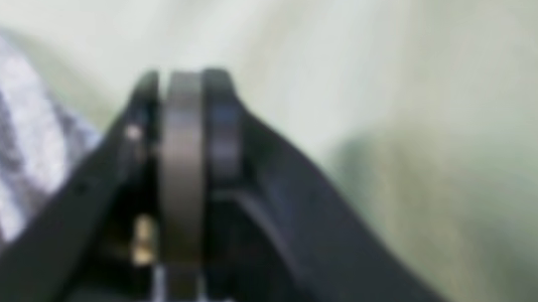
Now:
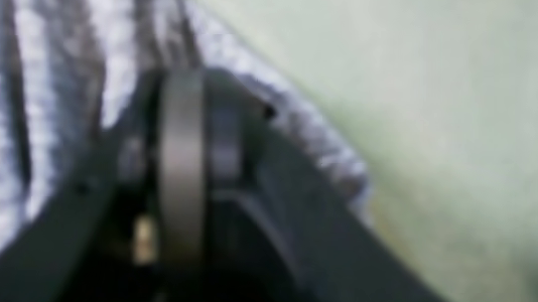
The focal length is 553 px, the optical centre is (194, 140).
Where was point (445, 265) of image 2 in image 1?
hidden
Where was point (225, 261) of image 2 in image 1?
on the gripper
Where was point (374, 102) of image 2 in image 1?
hidden
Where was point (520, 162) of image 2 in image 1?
hidden
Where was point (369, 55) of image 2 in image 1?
hidden
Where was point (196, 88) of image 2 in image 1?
on the gripper
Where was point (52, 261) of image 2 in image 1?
on the gripper
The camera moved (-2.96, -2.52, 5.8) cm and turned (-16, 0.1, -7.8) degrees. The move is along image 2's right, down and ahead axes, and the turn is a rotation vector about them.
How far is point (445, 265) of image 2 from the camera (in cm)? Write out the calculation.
Match in image 1: hidden, so can't triangulate
Depth by eye: about 10.8 cm
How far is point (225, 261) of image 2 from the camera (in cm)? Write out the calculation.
Match in image 1: it moves with the camera, so can't triangulate
Depth by eye: about 9.4 cm
